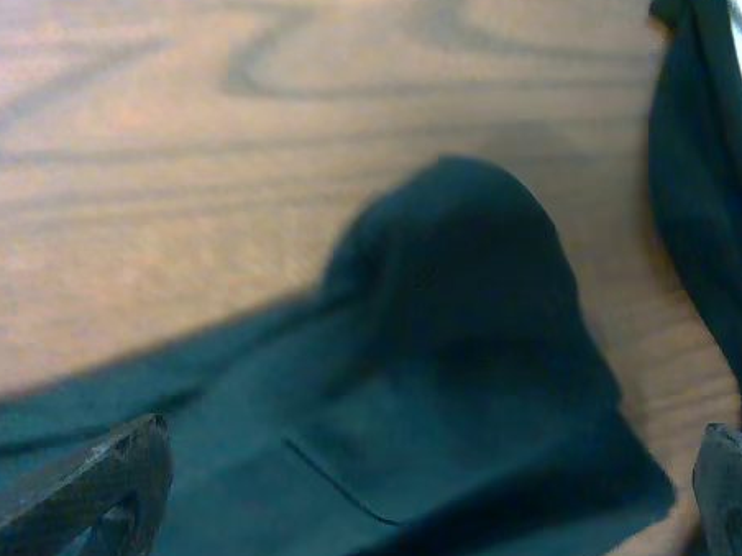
Relative to the camera, the black garment at (403, 435) sits at a depth of 19cm.
To be in line with the black garment at (403, 435), the fingertips should slide 1cm to the left.
